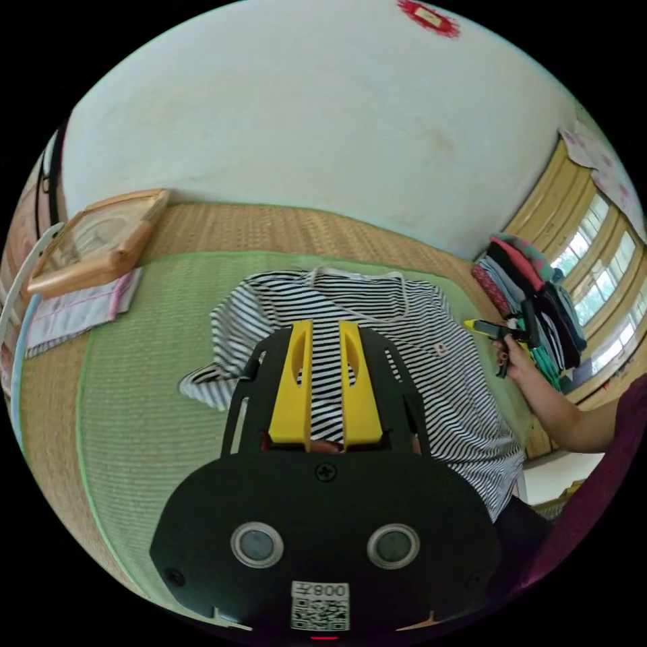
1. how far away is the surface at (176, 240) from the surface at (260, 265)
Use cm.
28.0 centimeters
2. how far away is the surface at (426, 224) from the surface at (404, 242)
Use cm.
28.8 centimeters
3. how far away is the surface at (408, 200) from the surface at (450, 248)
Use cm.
63.8 centimeters
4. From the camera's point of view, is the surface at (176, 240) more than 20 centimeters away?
Yes
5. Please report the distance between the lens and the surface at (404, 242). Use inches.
35.0 inches
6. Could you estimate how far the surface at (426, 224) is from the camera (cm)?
96.5 centimeters
